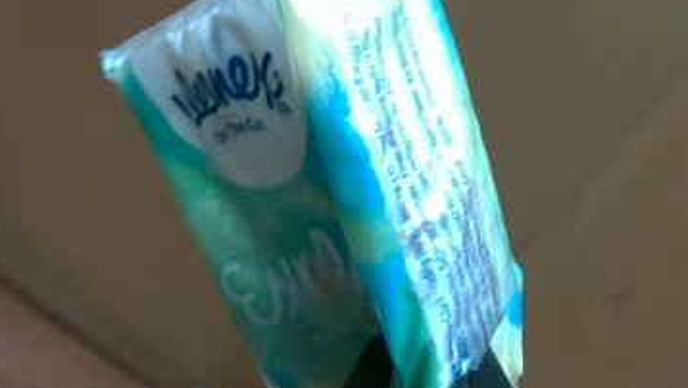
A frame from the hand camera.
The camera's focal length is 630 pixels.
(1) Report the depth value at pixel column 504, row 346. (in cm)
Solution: 9.5 centimeters
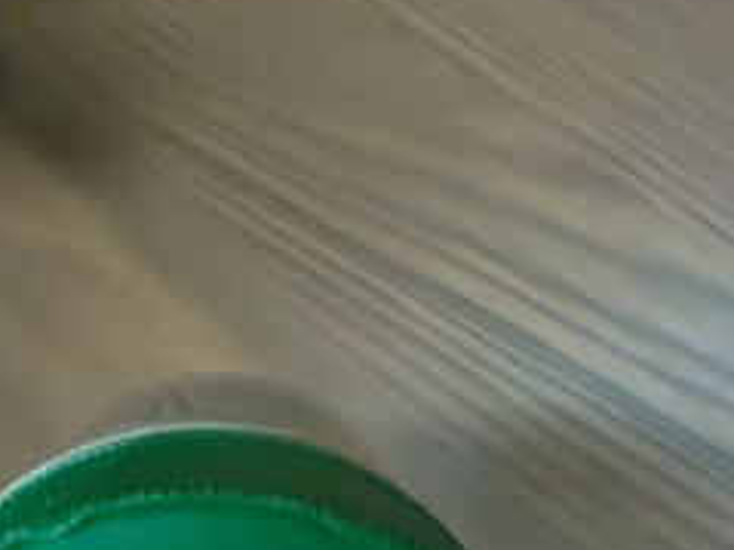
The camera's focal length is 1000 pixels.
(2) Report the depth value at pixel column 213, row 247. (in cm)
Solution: 35.7 centimeters
